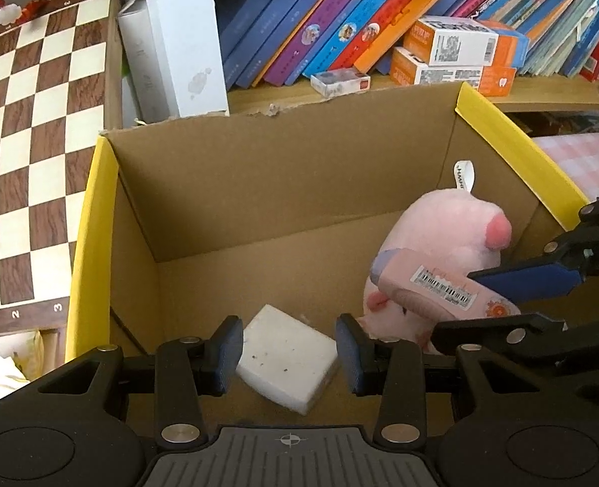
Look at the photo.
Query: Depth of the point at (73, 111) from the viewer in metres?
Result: 0.215 metres
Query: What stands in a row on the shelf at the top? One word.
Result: Books
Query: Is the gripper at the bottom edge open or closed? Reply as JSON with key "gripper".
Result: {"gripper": "open"}
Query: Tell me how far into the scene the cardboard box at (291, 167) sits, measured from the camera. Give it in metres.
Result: 0.235 metres
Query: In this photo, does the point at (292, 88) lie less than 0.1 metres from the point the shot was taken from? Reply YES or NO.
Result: NO
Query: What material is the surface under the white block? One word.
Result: Cardboard
